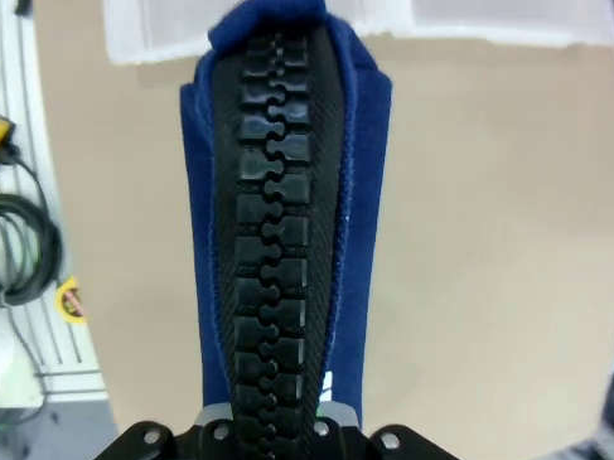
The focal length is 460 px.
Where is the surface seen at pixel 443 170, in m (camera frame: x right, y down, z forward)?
(0.125, -0.055, 0.407)

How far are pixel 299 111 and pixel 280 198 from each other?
0.050 feet

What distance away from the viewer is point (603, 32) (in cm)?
32.7

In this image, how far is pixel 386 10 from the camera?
12.60 inches

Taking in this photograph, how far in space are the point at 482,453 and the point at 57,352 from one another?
1.851 feet

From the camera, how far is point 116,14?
290 millimetres

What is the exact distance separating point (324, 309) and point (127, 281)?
1.172ft

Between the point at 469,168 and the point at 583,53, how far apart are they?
0.19m

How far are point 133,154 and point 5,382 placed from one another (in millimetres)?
417

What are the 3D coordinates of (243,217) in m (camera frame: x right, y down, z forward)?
(-0.011, -0.002, 0.077)

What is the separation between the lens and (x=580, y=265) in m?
0.44

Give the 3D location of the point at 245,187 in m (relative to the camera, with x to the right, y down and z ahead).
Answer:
(-0.011, -0.007, 0.078)

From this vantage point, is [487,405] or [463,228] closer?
[463,228]

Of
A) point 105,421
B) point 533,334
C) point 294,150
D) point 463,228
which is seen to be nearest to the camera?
point 294,150

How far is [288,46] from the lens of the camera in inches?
3.20

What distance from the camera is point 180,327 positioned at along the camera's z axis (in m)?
0.41

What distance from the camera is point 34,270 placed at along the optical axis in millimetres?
493

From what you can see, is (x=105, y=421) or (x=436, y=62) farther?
(x=105, y=421)

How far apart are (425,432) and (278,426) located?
45.0 cm

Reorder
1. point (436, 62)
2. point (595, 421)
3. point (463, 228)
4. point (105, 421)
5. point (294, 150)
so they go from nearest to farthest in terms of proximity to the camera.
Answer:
point (294, 150)
point (436, 62)
point (463, 228)
point (595, 421)
point (105, 421)

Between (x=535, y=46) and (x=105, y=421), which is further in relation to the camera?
(x=105, y=421)

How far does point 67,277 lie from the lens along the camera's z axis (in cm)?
51.9

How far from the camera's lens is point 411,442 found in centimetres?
9.9
